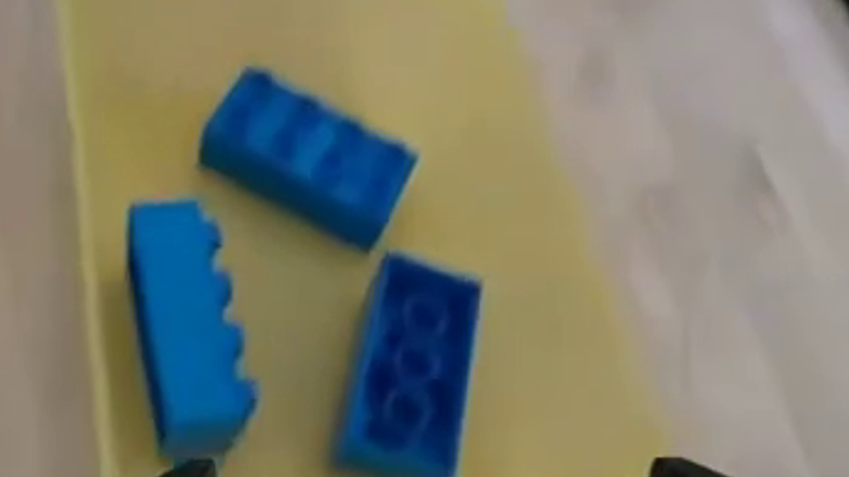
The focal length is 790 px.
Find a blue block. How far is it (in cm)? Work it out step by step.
Location: (287, 145)
Edge pixels: (217, 109), (394, 204)
Apparent size = √((394 − 217)² + (204 − 109)²) = 201 px
True size ≈ 6.1 cm
Depth = focal length × true size / apparent size = 790 × 6.1 / 201 = 24.0 cm
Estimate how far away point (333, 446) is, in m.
0.226
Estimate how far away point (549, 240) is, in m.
0.289
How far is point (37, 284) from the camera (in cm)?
22.5
